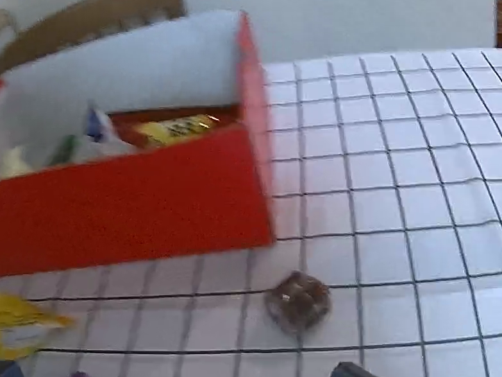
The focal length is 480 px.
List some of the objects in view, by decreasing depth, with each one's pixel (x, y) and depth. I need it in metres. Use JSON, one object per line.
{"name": "yellow snack packet", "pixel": [168, 132], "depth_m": 0.326}
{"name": "brown wrapped candy", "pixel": [301, 301], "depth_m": 0.276}

